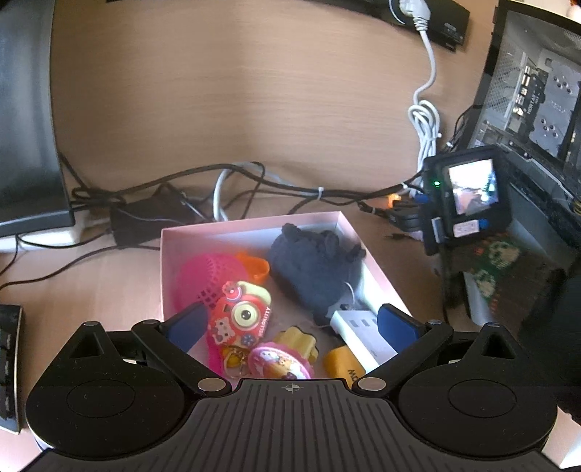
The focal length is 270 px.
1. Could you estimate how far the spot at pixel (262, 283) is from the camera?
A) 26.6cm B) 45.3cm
A
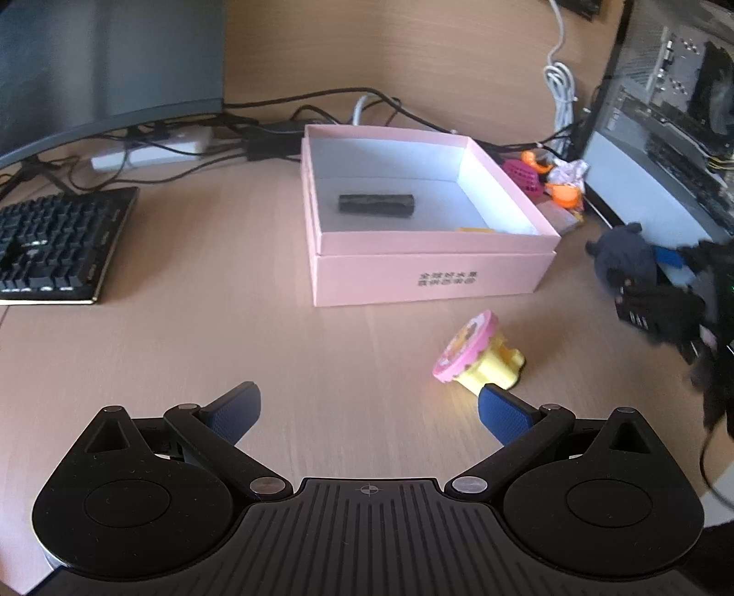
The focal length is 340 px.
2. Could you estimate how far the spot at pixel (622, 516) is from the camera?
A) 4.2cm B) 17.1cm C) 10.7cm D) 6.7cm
A
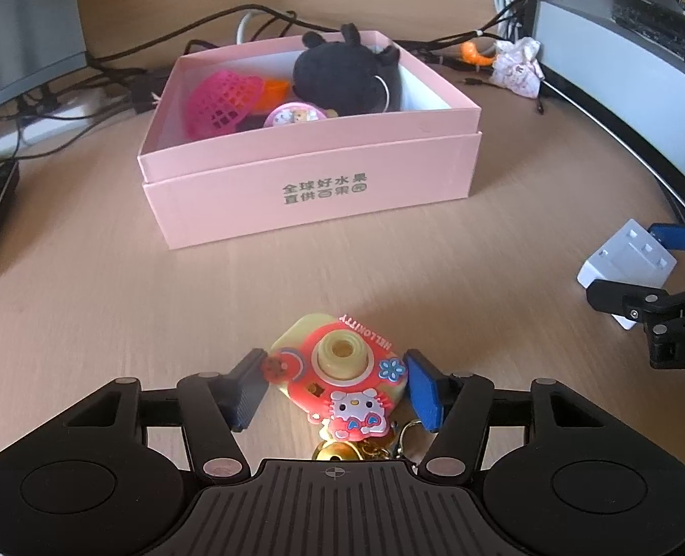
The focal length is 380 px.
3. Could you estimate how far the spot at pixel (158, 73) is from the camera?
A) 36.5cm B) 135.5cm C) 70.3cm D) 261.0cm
A
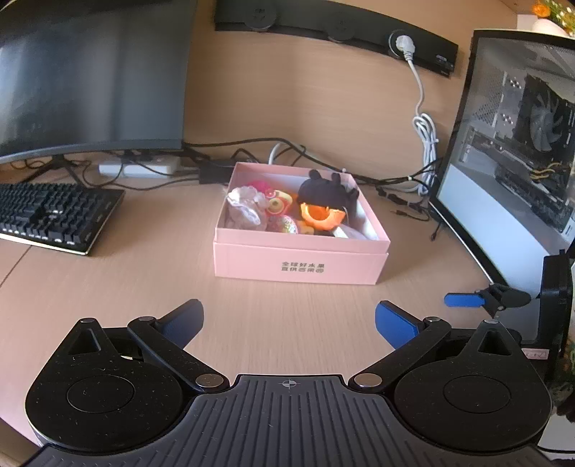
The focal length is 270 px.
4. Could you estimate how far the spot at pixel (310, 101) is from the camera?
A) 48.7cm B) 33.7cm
A
